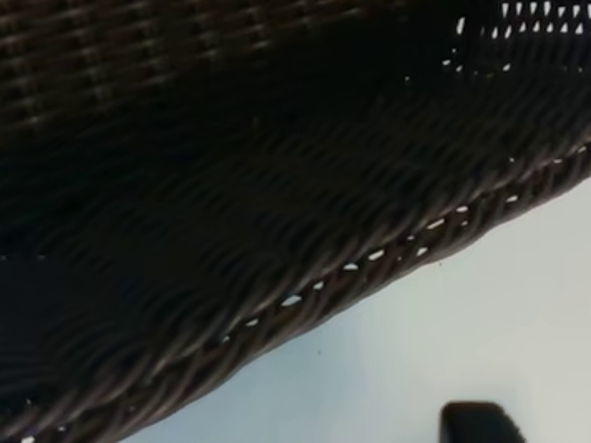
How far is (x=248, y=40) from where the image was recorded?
225 mm

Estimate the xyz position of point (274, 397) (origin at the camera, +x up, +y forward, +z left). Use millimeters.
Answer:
(-51, 252, 6)

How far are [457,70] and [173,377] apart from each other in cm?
14.4

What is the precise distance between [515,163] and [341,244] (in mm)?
48

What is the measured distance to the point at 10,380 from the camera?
0.15 m

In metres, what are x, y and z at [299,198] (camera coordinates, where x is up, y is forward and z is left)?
(0.005, 0.194, -0.001)

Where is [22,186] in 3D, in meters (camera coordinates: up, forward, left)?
(0.008, 0.196, 0.063)

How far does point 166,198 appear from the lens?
0.21 m

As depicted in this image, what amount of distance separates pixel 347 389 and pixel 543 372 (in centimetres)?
9.8

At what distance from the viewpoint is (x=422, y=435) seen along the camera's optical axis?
294 mm

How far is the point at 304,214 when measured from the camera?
7.30 inches

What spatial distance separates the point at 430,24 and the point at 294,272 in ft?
0.41

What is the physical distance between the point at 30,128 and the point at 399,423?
0.16 meters

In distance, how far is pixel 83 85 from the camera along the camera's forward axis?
200 millimetres

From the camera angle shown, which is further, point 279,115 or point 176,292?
point 279,115

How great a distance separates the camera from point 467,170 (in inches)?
7.50

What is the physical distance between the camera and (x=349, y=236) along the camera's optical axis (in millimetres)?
174

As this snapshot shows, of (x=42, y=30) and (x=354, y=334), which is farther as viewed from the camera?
(x=354, y=334)

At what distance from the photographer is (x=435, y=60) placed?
0.27 meters
